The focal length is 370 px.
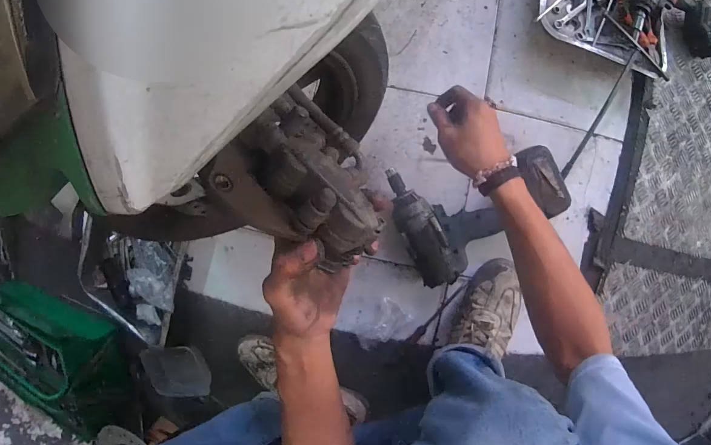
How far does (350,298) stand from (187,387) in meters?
0.465

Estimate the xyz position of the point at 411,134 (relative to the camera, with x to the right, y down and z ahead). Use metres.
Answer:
(0.095, -0.149, 0.618)

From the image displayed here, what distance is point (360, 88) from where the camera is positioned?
447mm

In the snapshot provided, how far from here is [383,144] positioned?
630mm

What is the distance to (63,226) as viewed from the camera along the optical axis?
0.755 metres

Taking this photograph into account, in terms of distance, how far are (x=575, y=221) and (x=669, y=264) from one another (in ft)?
0.867

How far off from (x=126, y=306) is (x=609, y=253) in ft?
3.322

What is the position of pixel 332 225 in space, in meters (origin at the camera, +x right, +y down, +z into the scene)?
(-0.015, 0.002, 0.252)

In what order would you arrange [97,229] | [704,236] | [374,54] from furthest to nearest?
[97,229], [704,236], [374,54]

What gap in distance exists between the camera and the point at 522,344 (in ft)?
2.067

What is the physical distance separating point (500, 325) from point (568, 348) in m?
0.221

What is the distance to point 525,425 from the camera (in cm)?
20.3

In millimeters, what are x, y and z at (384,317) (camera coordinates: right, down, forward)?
(47, 166, 636)

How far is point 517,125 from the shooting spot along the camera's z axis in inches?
23.25

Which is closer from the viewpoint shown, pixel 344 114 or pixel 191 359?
pixel 344 114

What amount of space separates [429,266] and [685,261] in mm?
574

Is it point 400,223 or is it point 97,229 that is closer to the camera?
point 400,223

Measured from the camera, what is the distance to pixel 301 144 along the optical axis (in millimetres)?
261

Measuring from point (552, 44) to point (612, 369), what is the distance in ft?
1.848

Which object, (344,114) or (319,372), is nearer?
(319,372)

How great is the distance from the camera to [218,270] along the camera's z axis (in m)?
0.713

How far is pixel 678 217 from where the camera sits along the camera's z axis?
21.50 inches

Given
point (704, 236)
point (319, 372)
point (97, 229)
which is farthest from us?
point (97, 229)
